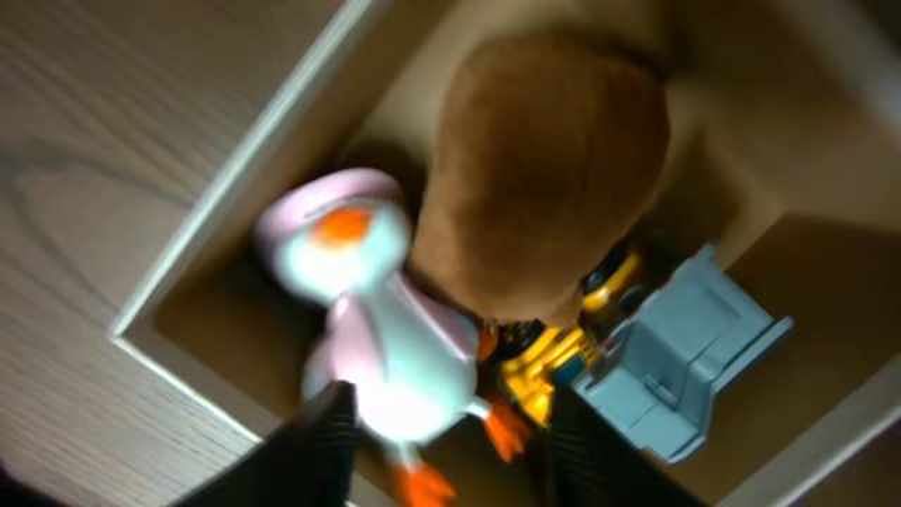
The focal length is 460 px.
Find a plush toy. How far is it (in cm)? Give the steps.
Position in the image: (399, 345)
Edges: (297, 190), (431, 439)
Size in the image = sqrt((431 - 297)^2 + (439 - 190)^2) = 283 px
Actual size ≈ 10.2 cm
Distance from the camera = focal length * actual size / size in the image = 460 * 10.2 / 283 = 16.6 cm
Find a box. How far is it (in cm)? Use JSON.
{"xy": [783, 175], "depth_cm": 19.0}
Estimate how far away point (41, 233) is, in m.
0.222
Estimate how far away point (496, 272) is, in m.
0.147
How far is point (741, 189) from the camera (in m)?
0.215
